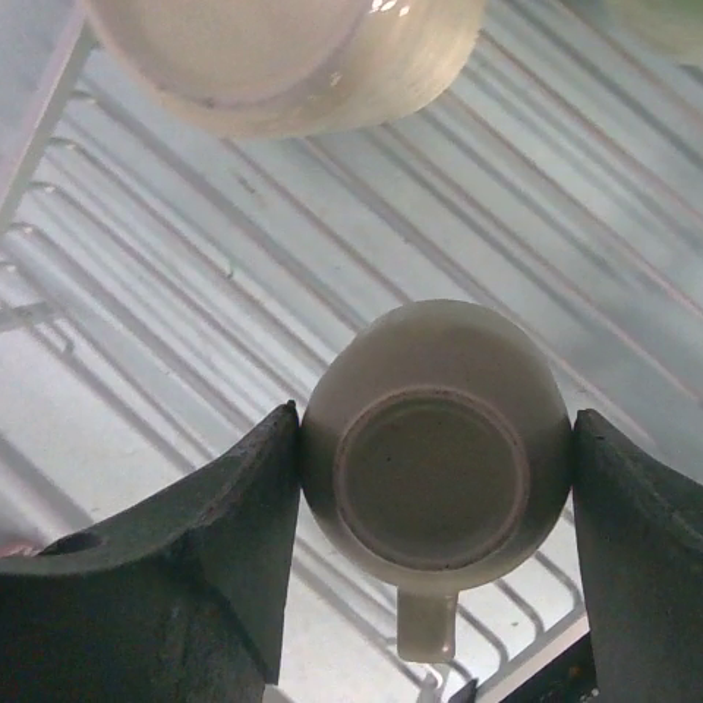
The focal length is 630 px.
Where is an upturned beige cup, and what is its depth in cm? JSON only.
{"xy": [437, 441], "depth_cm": 12.2}
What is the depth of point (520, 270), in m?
0.282
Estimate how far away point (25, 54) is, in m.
0.318
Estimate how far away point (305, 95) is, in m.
0.155
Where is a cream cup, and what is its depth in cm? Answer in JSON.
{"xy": [274, 59], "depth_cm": 15.4}
